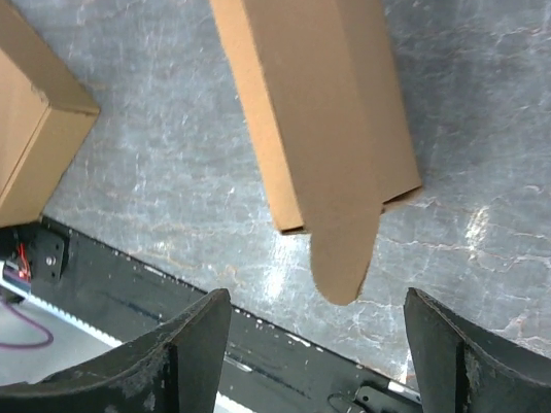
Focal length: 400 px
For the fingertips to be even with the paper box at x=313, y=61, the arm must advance 9.3 cm.
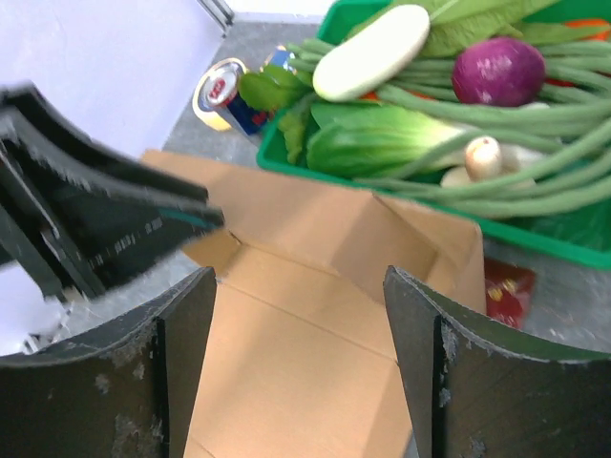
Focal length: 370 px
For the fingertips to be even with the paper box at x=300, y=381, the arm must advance 4.8 cm.
